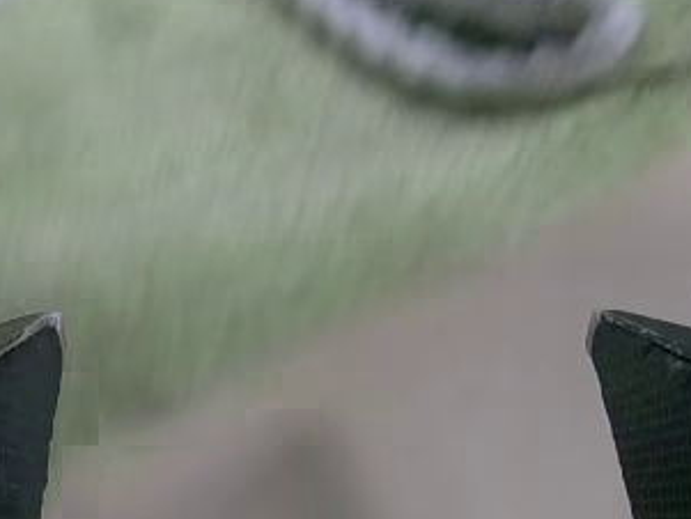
- distance camera to the spot at pixel <501, 205>: 16.3 centimetres
- the spot at pixel <347, 350> distance from viewpoint: 13.8 centimetres
- measured distance the spot at pixel <501, 205> to the spot at pixel <313, 136>: 3.6 centimetres
- the spot at pixel <88, 141> camera range: 15.7 centimetres
- the spot at pixel <281, 129> depth value: 16.7 centimetres
- the spot at pixel <251, 359> depth estimate: 13.5 centimetres
